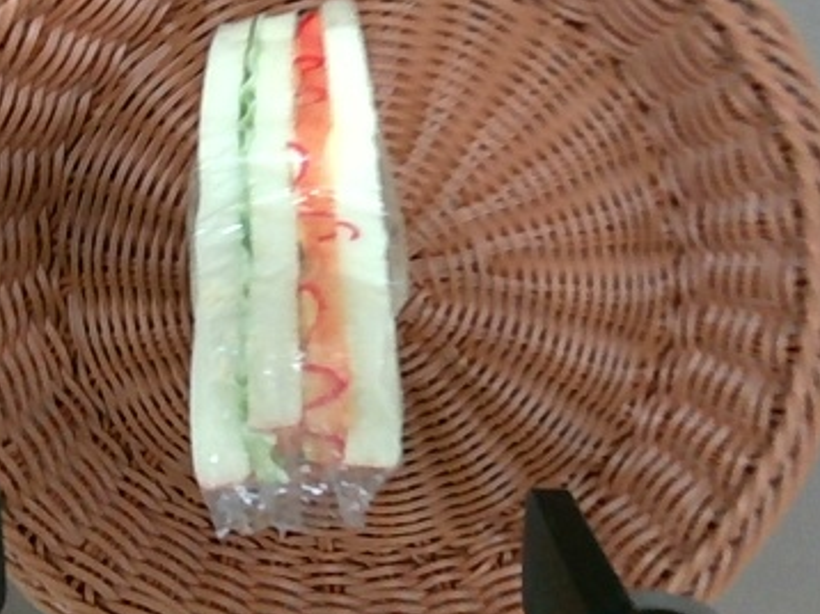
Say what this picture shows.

A sandwich in clear plastic wrap lies in a round brown wicker basket, with part of a black gripper visible at the bottom edge.

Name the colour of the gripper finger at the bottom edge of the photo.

Black

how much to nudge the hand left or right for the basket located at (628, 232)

Looks like 11.3 centimeters to the right.

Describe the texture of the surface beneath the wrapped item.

It has a woven texture, with strands radiating out from the centre and others crossing them.

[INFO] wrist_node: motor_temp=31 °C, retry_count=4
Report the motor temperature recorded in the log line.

The motor temperature recorded is 31 °C.

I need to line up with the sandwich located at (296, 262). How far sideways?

Close to 0.3 centimeters to the right.

